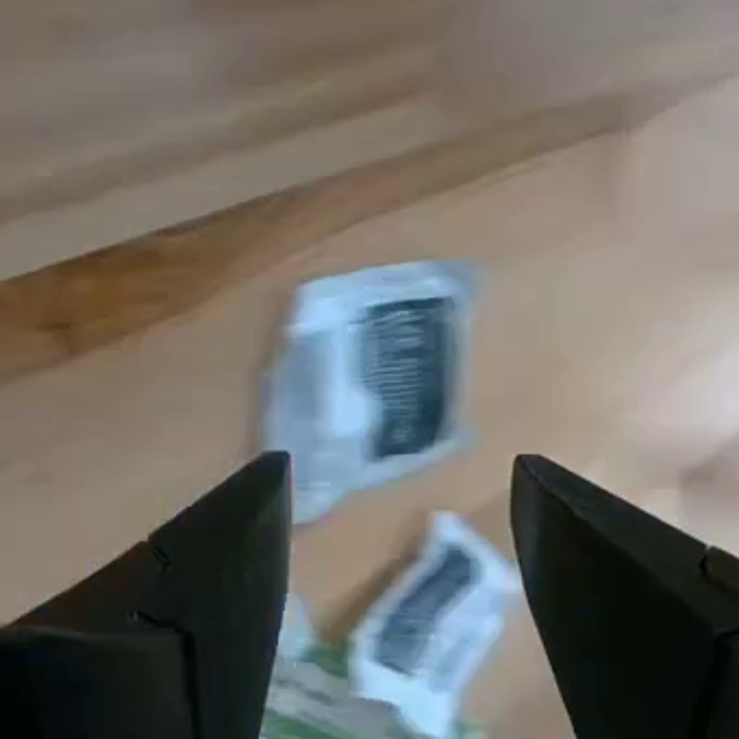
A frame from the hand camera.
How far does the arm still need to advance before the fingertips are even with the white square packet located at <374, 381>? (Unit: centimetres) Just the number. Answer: 4.3
